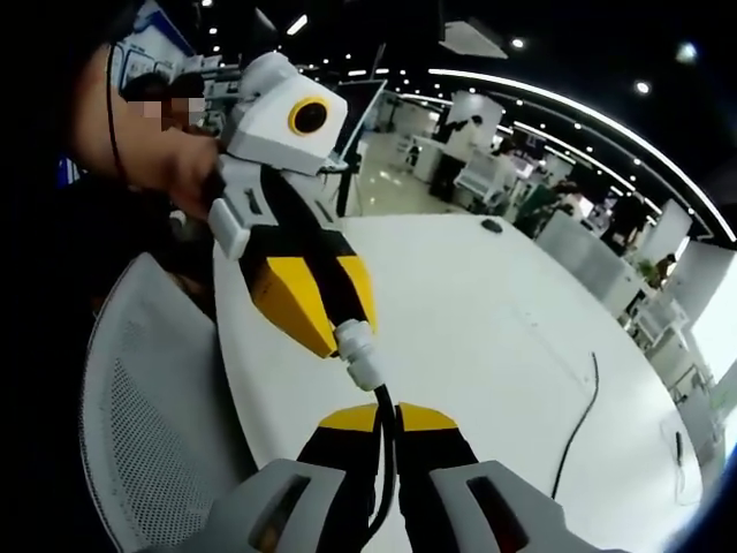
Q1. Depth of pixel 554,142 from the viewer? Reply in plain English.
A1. From the lens, pixel 554,142 is about 3.98 m away.

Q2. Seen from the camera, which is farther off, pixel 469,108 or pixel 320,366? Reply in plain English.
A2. In this photo, of pixel 469,108 and pixel 320,366, the more distant one is pixel 469,108.

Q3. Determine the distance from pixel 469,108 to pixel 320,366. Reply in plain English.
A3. The Euclidean distance from pixel 469,108 to pixel 320,366 measures 6.24 m.

